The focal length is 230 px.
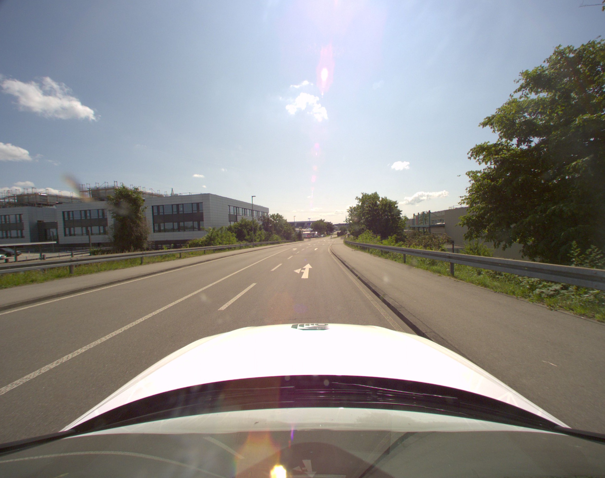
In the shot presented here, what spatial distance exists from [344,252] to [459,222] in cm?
1080

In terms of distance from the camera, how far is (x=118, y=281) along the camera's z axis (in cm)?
828

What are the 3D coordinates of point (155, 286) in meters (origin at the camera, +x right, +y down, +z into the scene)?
(-5.02, 1.59, 7.53)

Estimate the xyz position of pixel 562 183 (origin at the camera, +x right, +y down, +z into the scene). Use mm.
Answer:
(7084, -1488, 6258)

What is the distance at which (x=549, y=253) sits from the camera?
702 centimetres

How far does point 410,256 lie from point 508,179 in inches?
220

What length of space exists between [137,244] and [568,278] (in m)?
21.2

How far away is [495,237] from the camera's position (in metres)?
8.25

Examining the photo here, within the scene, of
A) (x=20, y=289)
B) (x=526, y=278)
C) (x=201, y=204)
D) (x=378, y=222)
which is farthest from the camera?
(x=201, y=204)

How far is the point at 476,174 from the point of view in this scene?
861cm

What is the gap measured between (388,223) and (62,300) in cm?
3046

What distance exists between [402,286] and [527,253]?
174 inches

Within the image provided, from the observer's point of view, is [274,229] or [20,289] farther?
[274,229]

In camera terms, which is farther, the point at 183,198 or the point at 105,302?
the point at 183,198

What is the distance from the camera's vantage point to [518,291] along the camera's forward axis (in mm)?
4866

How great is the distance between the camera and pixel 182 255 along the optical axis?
18239 mm

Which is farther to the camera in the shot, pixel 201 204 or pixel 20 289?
pixel 201 204

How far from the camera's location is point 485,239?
8.50 metres

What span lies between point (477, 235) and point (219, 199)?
56609mm

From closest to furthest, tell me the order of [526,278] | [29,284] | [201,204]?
[526,278], [29,284], [201,204]

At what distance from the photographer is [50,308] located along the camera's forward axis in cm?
514

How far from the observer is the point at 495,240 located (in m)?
7.77

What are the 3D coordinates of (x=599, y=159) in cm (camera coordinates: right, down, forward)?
(675, -176, 521)
